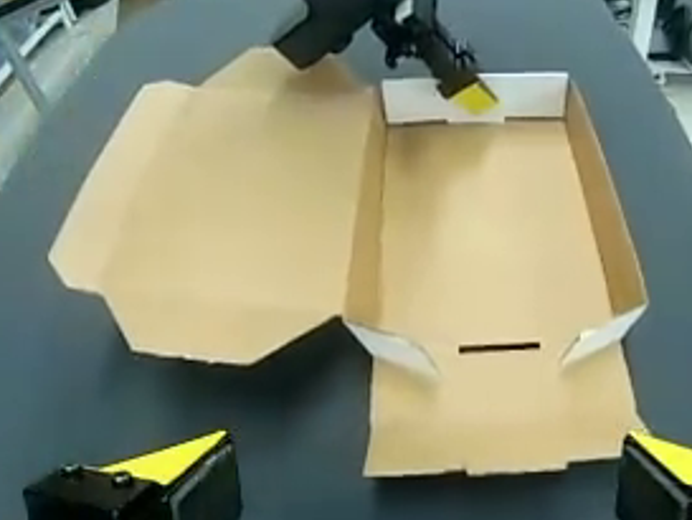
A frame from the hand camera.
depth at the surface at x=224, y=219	30 cm.
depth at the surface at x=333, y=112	35 cm.
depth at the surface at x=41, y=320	39 cm.
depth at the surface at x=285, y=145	33 cm.
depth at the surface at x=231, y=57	58 cm.
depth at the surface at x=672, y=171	34 cm.
